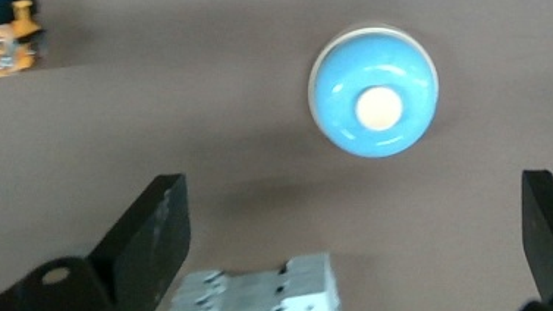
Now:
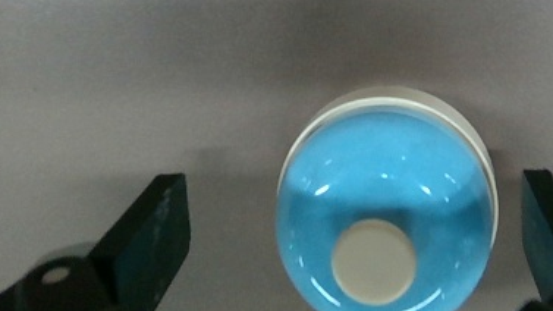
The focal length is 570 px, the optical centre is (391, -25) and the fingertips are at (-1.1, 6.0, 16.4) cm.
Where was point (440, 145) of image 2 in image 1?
[406, 50]
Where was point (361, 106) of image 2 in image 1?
[356, 35]
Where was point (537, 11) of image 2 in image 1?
out of view
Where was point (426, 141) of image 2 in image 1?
[398, 49]
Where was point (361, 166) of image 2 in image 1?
[364, 65]
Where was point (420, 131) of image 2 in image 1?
[394, 43]
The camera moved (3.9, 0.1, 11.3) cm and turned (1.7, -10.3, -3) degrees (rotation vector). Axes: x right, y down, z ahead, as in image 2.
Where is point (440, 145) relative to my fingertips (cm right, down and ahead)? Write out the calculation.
Match in image 1: (406, 50)
Lens distortion: small
Corrected for the turn = (406, 50) rotated by (-1.7, 10.3, 3) degrees = (506, 72)
Parallax in y = 72 - 145 = -73 px
Pixels from centre = 72 - (-25) = 97 px
Depth = (focal length × move down - pixels from centre × move ahead) / parallax = (570 × 0.1 - 97 × 11.3) / (-73) = (57 - 1096.1) / (-73) = -1039.1 / (-73) = 14.2 cm
Right of the camera = (x - centre x) × depth / focal length = (440 - 391) × 14.2 / 570 = 1.2 cm
Down from the camera = (y - centre y) × depth / focal length = (145 - (-25)) × 14.2 / 570 = 4.2 cm
From the fingertips = (right, down, depth) - fingertips = (1.2, 4.2, 14.2) - (-1.1, 6.0, 16.4) = (2.3, -1.8, -2.2) cm
Would the fingertips close on that exact spot? no
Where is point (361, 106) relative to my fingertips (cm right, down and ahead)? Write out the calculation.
Match in image 1: (356, 35)
Lens distortion: small
Corrected for the turn = (356, 35) rotated by (-1.7, 10.3, 3) degrees = (455, 53)
Parallax in x = 455 - 361 = 94 px
Pixels from centre = 455 - 391 = 64 px
Depth = (focal length × move right - pixels from centre × move ahead) / parallax = (570 × 3.9 - 64 × 11.3) / 94 = (2223 - 723.2) / 94 = 1499.8 / 94 = 16.0 cm
Right of the camera = (x - centre x) × depth / focal length = (361 - 391) × 16.0 / 570 = -0.8 cm
Down from the camera = (y - centre y) × depth / focal length = (106 - (-25)) × 16.0 / 570 = 3.7 cm
From the fingertips = (right, down, depth) - fingertips = (-0.8, 3.7, 16.0) - (-1.1, 6.0, 16.4) = (0.3, -2.3, -0.4) cm
Would the fingertips close on that exact spot? no
